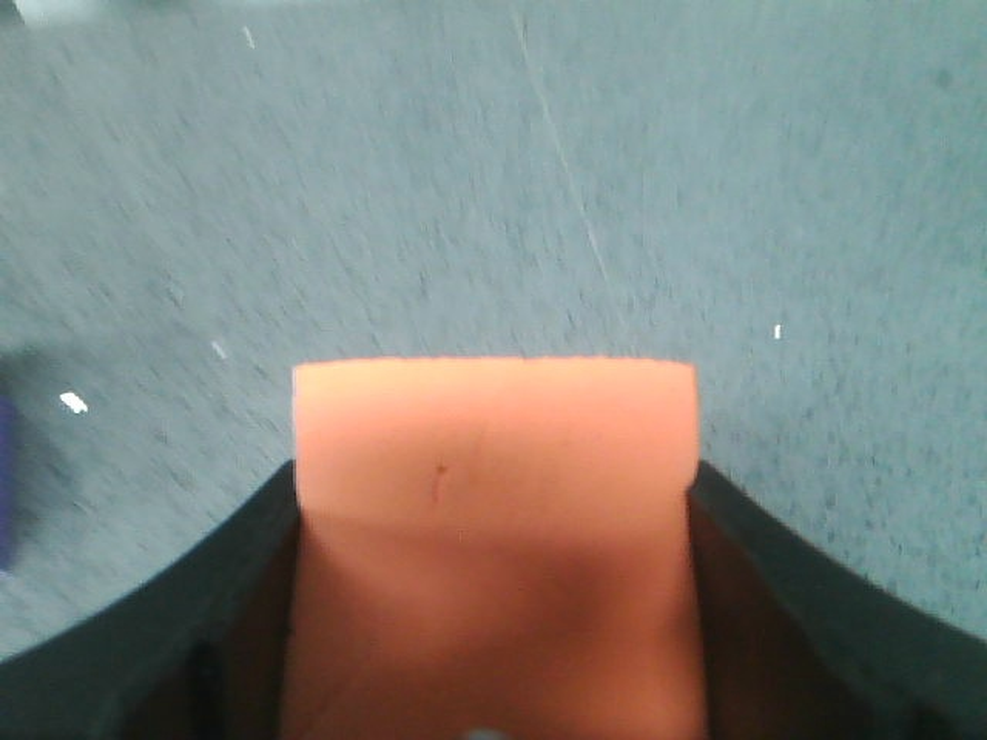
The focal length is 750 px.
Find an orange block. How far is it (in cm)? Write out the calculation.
Position in the image: (495, 577)
Endpoints: (299, 548), (688, 548)
Span in pixels = 688 − 299 = 389 px
Real span ≈ 5.1 cm
Distance from the camera = focal length × real span / span in pixels = 750 × 5.1 / 389 = 9.8 cm
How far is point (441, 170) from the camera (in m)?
0.342
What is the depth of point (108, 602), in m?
0.236
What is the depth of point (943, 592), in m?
0.254
